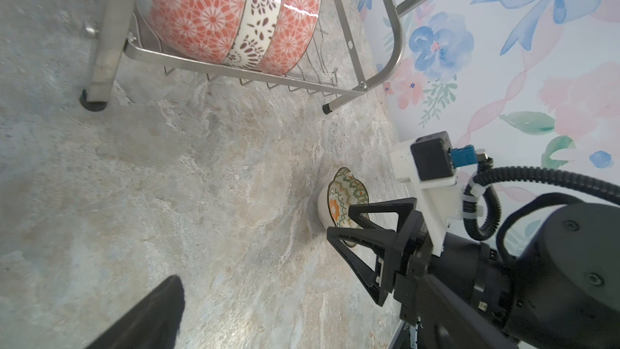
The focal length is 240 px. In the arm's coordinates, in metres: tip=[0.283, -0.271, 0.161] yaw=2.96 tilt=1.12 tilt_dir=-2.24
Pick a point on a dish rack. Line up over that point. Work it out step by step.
Dish rack: pixel (121, 34)
Going straight down, the gripper lands at: (166, 282)
Error right in the picture ≈ -0.078 m
Error up in the picture ≈ 0.113 m
Picture right, in the arm's axes = (cos(yaw), sin(yaw)) = (cos(2.96), sin(2.96)) = (-0.984, 0.181)
Picture up, in the arm's axes = (-sin(yaw), cos(yaw)) = (-0.181, -0.984)
Move = error right * picture right + error up * picture up = -0.078 * (-0.984, 0.181) + 0.113 * (-0.181, -0.984) = (0.056, -0.125) m
New position = tip + move = (0.283, -0.271) + (0.056, -0.125) = (0.339, -0.396) m
Length of the move = sqrt(0.056^2 + (-0.125)^2) = 0.137 m
Already lined up (within 0.02 m)? 0.137 >= 0.02, so no
